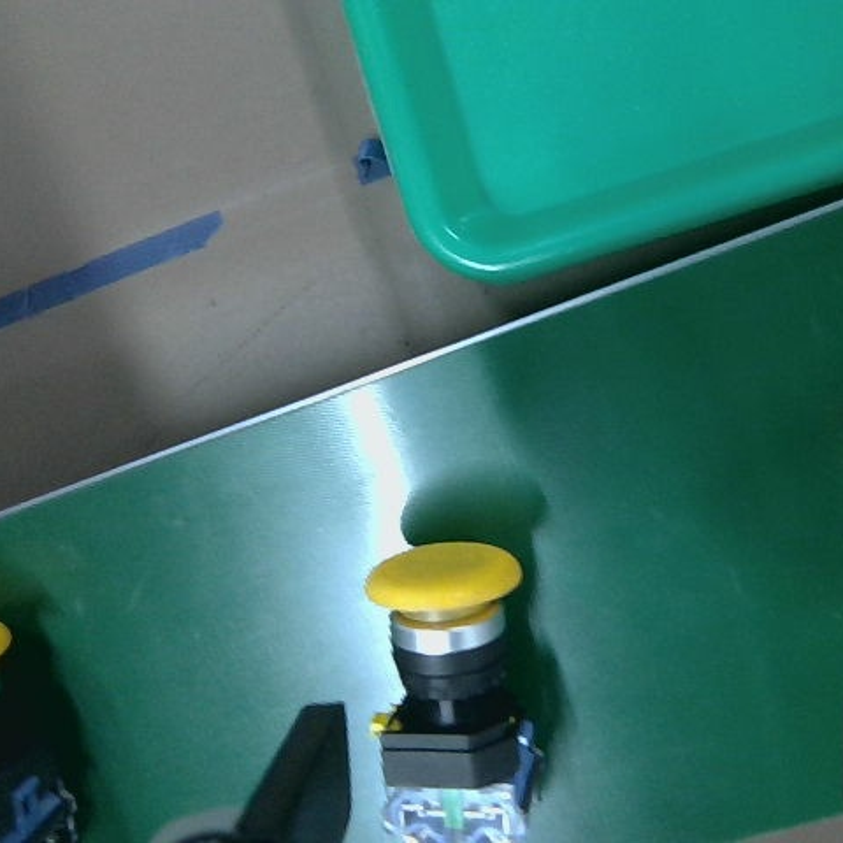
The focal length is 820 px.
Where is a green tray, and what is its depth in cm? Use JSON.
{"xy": [559, 132], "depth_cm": 26.3}
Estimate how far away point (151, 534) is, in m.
0.224
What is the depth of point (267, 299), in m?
0.285
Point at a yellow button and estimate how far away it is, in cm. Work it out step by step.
Position in the image: (450, 575)
Opposite edges: (369, 577), (520, 577)
Size in pixels = 520 - 369 = 151 px
Physical size ≈ 3.7 cm
Distance from the camera = focal length · physical size / size in pixels = 820 · 3.7 / 151 = 20.1 cm
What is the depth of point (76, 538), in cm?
22.6
